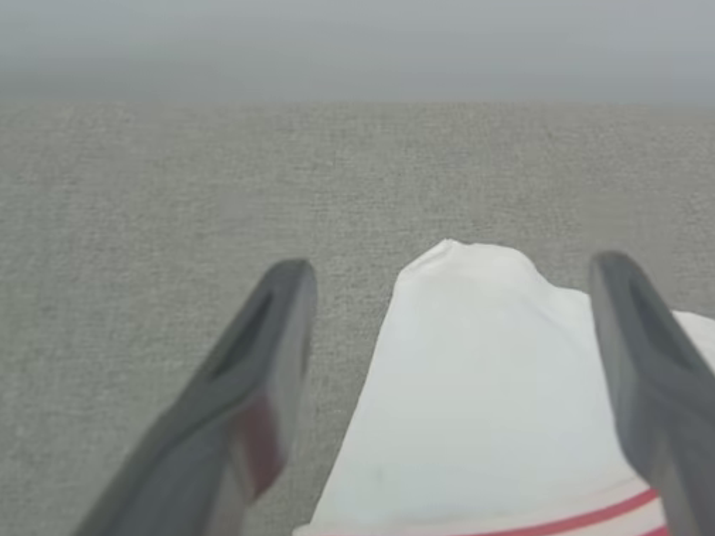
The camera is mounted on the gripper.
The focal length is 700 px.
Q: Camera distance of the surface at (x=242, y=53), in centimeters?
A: About 50.4 cm.
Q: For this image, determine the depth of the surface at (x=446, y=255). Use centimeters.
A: About 28.6 cm.
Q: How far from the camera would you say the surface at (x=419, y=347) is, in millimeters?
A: About 264 mm.
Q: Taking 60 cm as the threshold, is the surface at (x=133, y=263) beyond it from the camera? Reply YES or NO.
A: NO.
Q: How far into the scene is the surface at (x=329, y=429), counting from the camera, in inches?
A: About 9.9 in.
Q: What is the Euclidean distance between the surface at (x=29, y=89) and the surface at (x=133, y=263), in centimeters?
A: About 30.5 cm.
